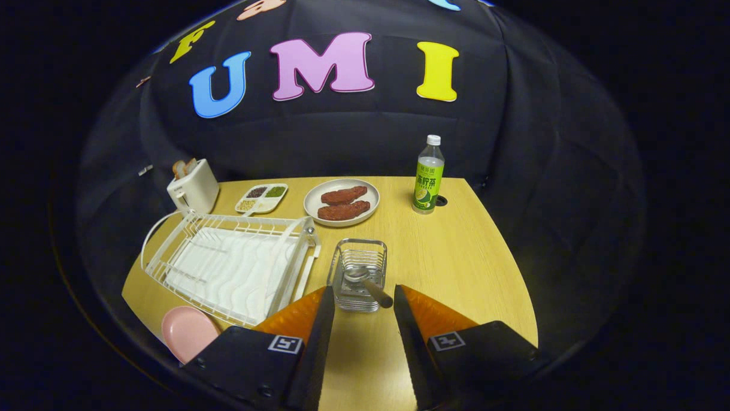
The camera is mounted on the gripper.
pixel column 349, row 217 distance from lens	45 centimetres
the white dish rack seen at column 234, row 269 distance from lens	31 centimetres
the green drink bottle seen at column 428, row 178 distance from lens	41 centimetres
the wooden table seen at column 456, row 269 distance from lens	32 centimetres
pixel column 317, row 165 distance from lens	70 centimetres
